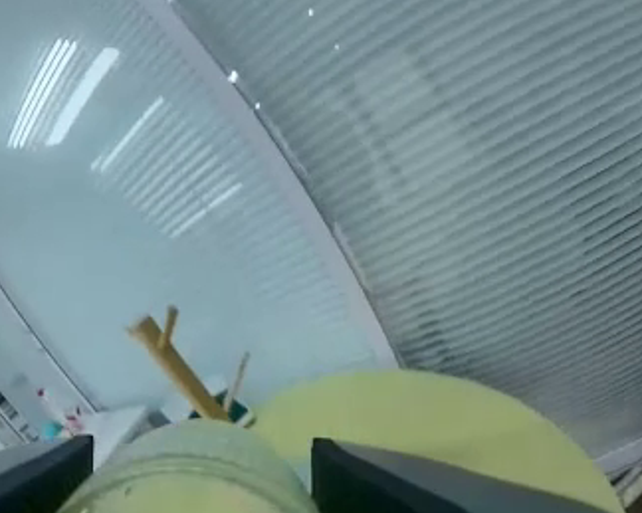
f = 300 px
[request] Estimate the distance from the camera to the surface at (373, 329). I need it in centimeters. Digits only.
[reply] 54.8
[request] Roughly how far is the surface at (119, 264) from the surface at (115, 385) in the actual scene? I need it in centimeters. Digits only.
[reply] 48.2
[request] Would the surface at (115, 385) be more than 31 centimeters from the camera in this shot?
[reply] Yep
